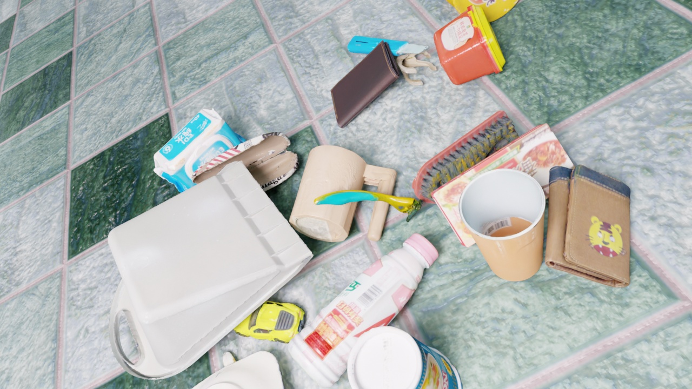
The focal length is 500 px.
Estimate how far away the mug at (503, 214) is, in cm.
51.1
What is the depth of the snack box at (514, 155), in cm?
57.3
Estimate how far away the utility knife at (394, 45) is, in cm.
79.4
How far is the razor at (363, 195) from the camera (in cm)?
60.9
